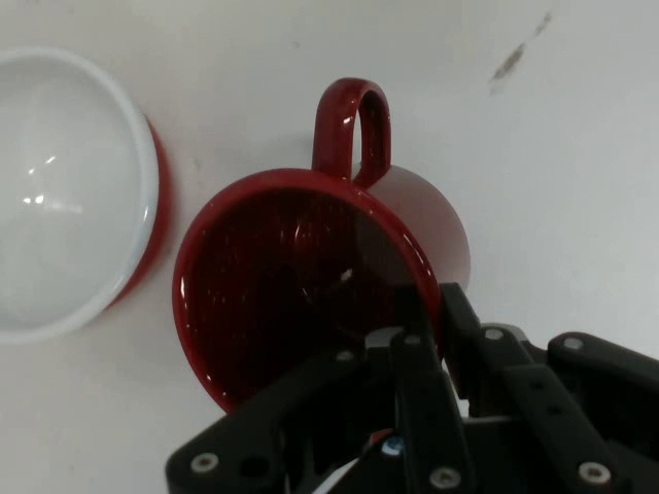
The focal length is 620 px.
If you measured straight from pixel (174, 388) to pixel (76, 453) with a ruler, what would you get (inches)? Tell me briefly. Looks like 2.9 in.
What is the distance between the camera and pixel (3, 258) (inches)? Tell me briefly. The depth is 15.0 in.
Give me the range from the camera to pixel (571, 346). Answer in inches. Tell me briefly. Looks like 5.8 in.
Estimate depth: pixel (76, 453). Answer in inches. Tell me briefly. Close to 14.8 in.
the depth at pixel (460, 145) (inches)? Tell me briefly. 12.9 in, roughly.
